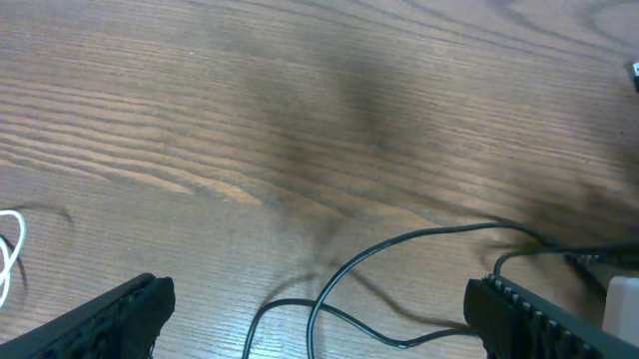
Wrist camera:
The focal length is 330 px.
Could you estimate how far the spot at pixel (493, 154) is from the camera (cm)?
=> Seen from the camera, the spot at pixel (493, 154) lies at a depth of 29.9 cm.
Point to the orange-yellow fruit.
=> I can't find the orange-yellow fruit in this picture.
Say the depth of the spot at pixel (120, 88). I need it in cm.
=> The distance from the camera to the spot at pixel (120, 88) is 30.4 cm.
Find a small white block. Give the pixel, then the depth in cm.
=> (623, 305), 15.8 cm
